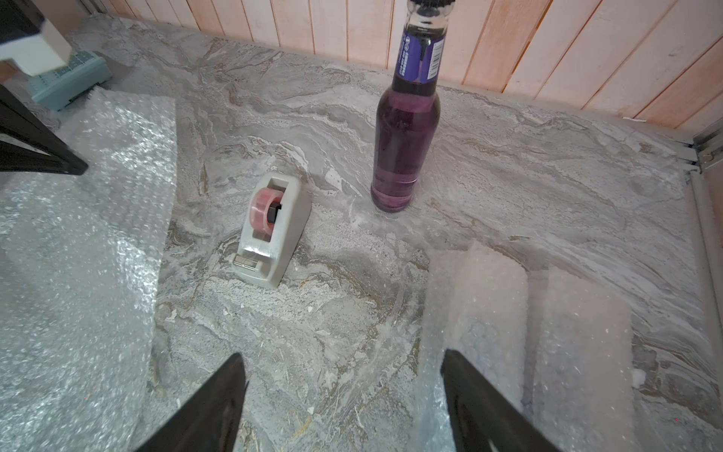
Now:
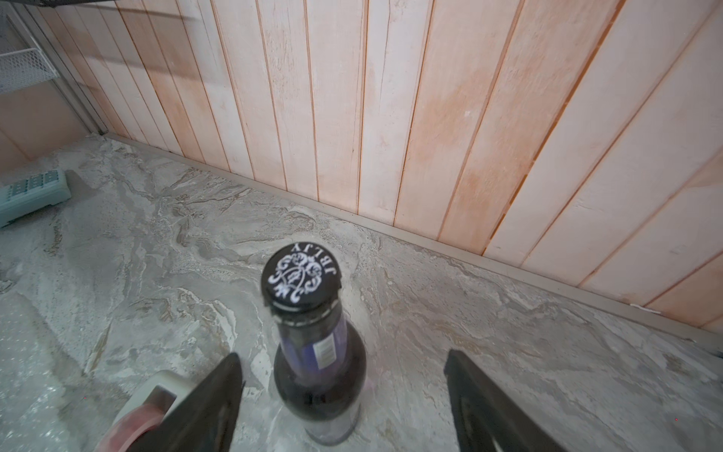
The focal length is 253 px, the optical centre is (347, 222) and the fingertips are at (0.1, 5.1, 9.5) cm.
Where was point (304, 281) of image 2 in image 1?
out of view
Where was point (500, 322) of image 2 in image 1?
[515, 134]
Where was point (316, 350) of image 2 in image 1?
[434, 50]
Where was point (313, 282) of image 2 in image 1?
out of view
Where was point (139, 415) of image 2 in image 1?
[267, 192]
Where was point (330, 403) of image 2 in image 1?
[416, 132]
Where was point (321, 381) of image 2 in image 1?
[423, 92]
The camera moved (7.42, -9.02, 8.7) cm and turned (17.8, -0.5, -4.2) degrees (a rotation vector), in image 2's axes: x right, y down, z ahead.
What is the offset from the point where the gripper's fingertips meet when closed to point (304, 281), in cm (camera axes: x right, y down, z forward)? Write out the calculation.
Match in image 1: out of view, so can't triangulate
Depth ≈ 8.5 cm
Right of the camera ≈ -1.4 cm
Down from the camera ≈ 1.8 cm
Offset = (right, down, depth) - fingertips = (-1.4, 1.8, 8.5) - (0.1, 5.1, 9.5) = (-1.5, -3.3, -1.0) cm
Between the fingers? no
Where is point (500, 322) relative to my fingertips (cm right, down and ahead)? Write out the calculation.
Match in image 1: (515, 134)
Lens distortion: small, but non-square pixels can throw off triangulation
Depth ≈ 29.1 cm
Right of the camera ≈ 17.7 cm
Down from the camera ≈ 10.7 cm
Offset = (right, down, depth) - fingertips = (17.7, 10.7, 29.1) - (0.1, 5.1, 9.5) = (17.6, 5.6, 19.6) cm
Between the fingers? no
